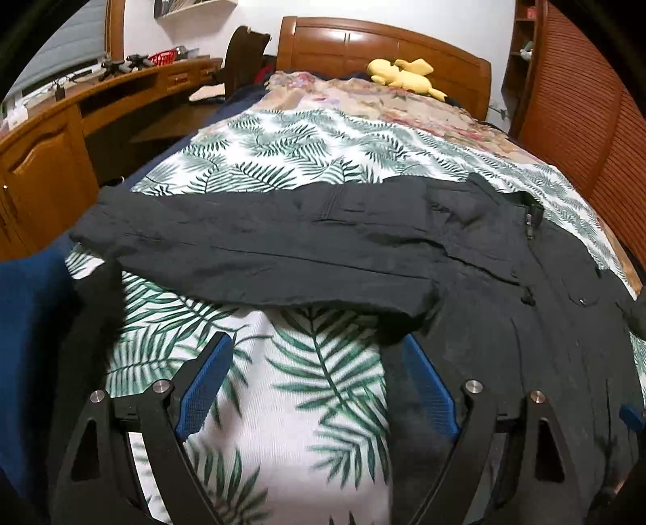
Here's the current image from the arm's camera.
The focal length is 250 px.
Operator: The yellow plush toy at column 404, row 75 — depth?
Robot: 97.0 cm
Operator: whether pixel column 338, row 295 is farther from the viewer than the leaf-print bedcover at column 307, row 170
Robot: Nope
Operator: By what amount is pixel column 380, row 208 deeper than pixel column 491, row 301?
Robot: 6.4 cm
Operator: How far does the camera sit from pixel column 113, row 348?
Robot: 13.1 cm
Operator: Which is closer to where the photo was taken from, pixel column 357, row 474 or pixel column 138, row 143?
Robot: Pixel column 357, row 474
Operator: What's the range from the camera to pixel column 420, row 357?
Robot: 8.8 cm
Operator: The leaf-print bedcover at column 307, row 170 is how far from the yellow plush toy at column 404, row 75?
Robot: 124.6 cm
